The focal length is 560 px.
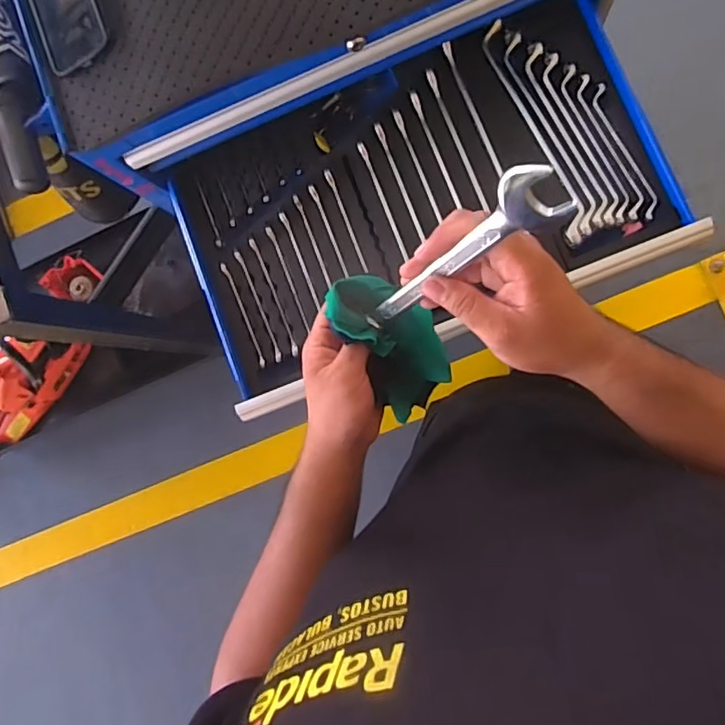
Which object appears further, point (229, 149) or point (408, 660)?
point (229, 149)

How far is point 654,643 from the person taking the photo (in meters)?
0.221

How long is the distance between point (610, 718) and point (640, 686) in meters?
0.016

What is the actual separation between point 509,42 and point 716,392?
0.545 meters

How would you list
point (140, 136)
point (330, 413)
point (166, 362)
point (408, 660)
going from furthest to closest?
point (166, 362) > point (140, 136) > point (330, 413) > point (408, 660)

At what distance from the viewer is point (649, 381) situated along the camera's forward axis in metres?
0.360

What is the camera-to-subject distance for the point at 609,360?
358 millimetres

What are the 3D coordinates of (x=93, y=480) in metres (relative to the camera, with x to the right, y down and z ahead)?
(-0.803, 0.348, 1.733)

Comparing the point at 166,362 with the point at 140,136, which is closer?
the point at 140,136

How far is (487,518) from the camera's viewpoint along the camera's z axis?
0.325 m

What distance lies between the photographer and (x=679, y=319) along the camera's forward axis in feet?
4.641

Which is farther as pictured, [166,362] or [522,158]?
[166,362]

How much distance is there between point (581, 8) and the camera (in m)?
0.664

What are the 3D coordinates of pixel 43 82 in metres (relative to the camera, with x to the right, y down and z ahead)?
(-0.355, -0.312, 0.617)

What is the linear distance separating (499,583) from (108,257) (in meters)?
1.532

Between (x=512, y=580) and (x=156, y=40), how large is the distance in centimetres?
60.9

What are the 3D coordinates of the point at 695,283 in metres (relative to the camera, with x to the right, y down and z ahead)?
(0.835, -0.199, 1.366)

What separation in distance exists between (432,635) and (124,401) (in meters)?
1.523

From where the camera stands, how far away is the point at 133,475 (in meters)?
1.711

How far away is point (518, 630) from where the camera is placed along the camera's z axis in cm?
24.8

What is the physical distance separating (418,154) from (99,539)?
1.478m

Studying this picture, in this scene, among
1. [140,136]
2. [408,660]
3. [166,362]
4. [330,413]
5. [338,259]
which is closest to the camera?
[408,660]

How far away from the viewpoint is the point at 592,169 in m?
0.674
